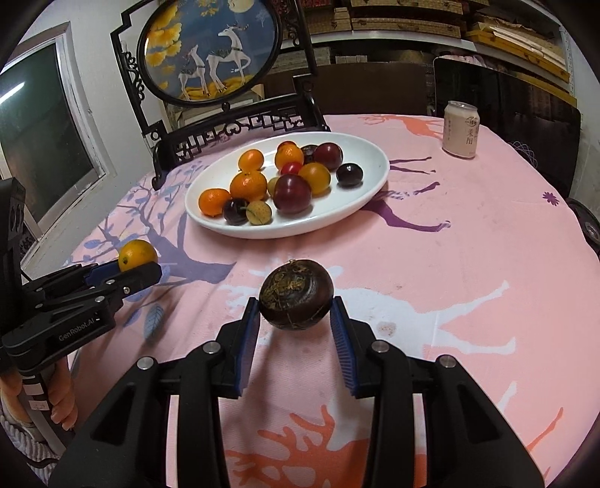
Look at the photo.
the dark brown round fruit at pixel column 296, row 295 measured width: 40 millimeters
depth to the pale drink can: 260 millimeters
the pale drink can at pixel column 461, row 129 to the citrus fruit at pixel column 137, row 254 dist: 442 millimeters
